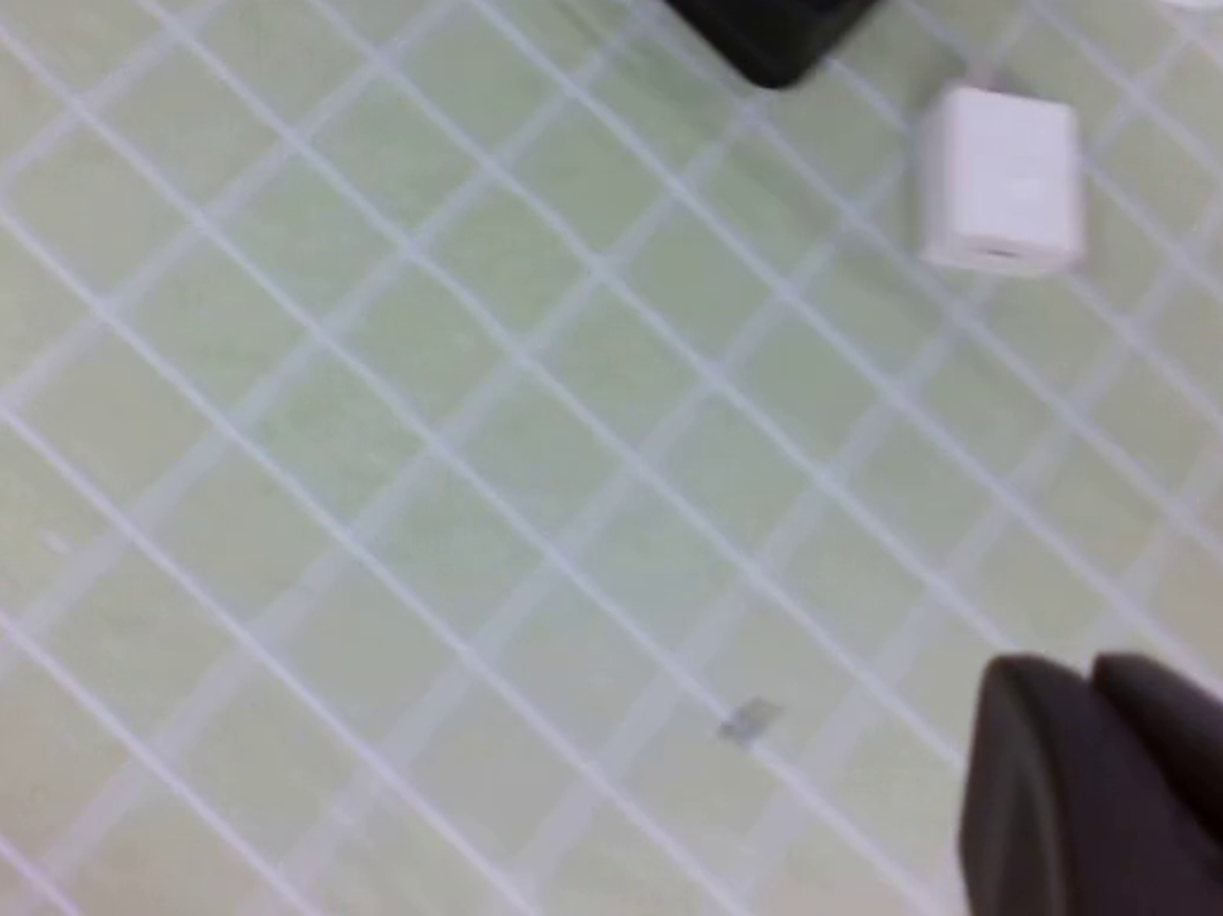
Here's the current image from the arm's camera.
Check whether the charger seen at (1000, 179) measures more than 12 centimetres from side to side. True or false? False.
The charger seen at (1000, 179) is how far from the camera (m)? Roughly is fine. Roughly 0.48 metres.
